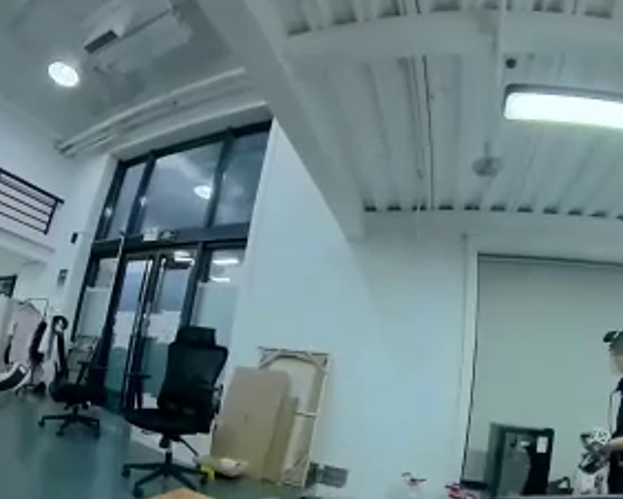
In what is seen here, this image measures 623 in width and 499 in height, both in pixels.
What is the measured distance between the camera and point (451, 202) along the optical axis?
9.952 ft

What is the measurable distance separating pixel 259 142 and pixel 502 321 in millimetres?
3997

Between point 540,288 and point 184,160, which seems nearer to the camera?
point 540,288

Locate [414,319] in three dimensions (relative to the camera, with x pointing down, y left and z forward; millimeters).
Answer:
(601, -933, 2905)

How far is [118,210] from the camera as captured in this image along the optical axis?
5.55m

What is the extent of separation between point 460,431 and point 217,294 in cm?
317.2

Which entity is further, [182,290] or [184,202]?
[184,202]

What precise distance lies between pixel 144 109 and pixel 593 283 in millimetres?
6291

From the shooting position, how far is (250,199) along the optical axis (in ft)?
15.01

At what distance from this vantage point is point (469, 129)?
217.5cm

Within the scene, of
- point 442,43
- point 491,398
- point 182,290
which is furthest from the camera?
point 182,290

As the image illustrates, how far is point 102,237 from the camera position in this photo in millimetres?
5386

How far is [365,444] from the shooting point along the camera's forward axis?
99.32 inches

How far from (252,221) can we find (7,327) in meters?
4.60

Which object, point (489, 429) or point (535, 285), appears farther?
point (535, 285)

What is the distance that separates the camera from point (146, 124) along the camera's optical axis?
17.649ft

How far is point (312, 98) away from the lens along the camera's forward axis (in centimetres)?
199.4

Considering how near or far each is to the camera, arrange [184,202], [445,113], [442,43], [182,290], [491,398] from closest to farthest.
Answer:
[442,43], [445,113], [491,398], [182,290], [184,202]

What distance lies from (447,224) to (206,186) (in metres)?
3.46

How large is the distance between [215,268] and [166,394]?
2.21 metres

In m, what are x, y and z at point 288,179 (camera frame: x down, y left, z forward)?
(-0.825, 0.269, 4.033)

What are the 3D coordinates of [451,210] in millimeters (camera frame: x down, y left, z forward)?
(-403, -1320, 3131)

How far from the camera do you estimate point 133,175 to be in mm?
5807
